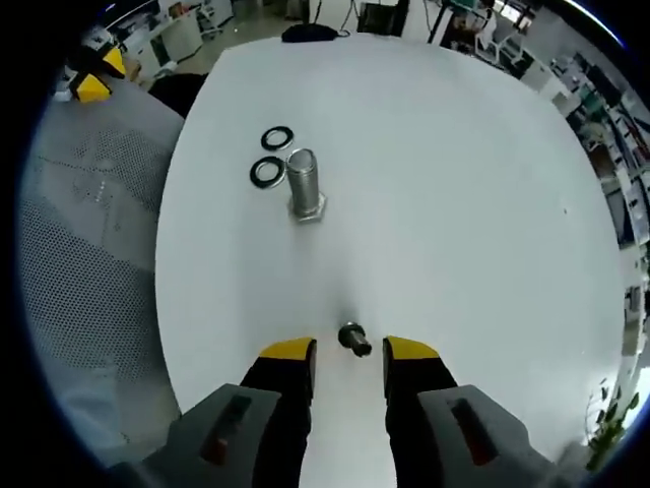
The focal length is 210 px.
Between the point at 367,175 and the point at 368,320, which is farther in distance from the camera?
the point at 367,175

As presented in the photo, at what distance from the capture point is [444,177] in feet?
0.661

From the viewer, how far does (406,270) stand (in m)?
0.172

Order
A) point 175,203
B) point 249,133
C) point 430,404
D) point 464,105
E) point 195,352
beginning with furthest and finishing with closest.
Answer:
point 464,105 → point 249,133 → point 175,203 → point 195,352 → point 430,404

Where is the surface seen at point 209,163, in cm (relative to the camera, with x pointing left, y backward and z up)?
(14.1, -18.9, 8.7)

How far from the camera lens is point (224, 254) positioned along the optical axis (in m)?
0.166

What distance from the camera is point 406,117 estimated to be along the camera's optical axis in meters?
0.222

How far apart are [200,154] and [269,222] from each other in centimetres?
13.2

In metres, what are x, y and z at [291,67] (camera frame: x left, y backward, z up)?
(0.075, -0.243, 0.273)

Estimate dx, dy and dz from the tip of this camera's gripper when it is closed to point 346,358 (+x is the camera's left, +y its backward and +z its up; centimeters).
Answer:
(0.6, -2.3, -3.3)

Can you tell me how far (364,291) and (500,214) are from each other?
0.184 meters

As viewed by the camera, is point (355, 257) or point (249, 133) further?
point (249, 133)

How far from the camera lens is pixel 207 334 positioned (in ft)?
0.478

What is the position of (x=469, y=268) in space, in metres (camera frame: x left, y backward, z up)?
(-0.122, -0.177, -0.024)

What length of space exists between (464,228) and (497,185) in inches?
3.69

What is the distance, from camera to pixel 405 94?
23.8cm

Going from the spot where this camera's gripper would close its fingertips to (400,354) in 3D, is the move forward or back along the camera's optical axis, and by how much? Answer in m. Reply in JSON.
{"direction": "back", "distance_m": 0.046}

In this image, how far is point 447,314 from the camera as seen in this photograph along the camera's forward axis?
0.539 feet

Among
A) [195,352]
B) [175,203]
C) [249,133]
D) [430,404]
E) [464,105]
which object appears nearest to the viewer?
[430,404]

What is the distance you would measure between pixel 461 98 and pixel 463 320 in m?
0.339

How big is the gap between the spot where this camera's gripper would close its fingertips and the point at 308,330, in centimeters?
4.6

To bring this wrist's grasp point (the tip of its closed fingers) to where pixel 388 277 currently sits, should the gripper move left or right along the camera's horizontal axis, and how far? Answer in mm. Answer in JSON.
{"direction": "right", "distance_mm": 27}

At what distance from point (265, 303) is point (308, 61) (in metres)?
0.353

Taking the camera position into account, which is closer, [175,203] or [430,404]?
[430,404]

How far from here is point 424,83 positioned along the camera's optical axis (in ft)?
0.830

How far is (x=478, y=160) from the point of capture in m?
0.216

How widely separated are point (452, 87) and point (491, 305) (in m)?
0.347
